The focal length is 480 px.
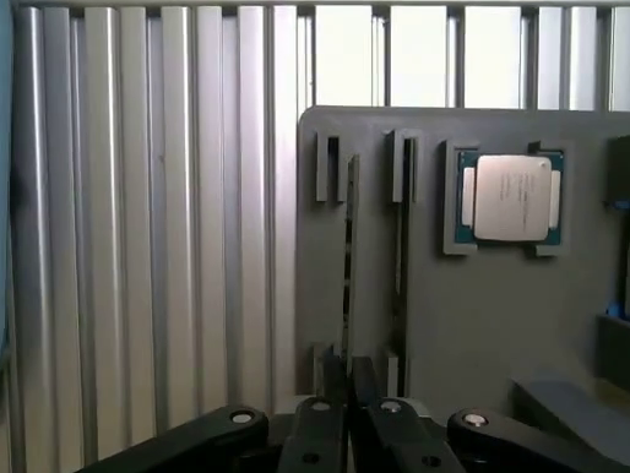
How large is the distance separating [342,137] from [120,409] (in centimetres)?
18.8

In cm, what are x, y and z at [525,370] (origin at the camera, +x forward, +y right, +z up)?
(25.8, 11.2, -7.2)

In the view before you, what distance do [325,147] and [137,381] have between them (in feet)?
0.525

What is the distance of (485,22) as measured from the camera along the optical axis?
0.257m

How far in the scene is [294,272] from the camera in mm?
257

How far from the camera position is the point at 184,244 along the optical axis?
25.7cm

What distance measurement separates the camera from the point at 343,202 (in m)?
0.249

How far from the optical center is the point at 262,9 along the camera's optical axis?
253 millimetres

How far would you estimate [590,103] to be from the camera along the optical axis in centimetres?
26.0

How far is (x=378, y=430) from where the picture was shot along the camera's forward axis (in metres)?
0.099

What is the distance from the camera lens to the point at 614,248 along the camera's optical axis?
25.6 centimetres

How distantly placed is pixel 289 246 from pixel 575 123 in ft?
0.534

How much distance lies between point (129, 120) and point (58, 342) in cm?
12.6

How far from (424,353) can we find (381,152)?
10.8cm

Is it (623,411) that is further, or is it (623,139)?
(623,411)

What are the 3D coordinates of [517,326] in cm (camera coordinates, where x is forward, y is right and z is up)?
(25.7, 10.7, -4.8)

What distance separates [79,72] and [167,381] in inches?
6.81

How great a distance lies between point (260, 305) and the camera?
0.259m

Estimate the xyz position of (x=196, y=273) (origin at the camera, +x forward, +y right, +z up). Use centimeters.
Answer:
(25.9, -6.4, -2.0)
